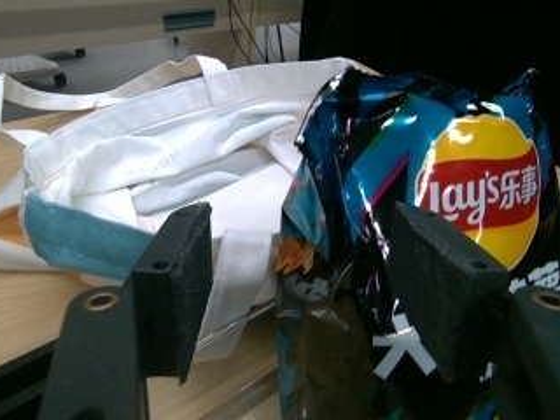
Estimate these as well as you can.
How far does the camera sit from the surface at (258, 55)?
Maybe 172.6 cm.

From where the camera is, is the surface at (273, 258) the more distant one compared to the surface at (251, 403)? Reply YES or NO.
NO.

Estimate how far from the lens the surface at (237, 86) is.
The surface at (237, 86) sits about 37.0 cm away.

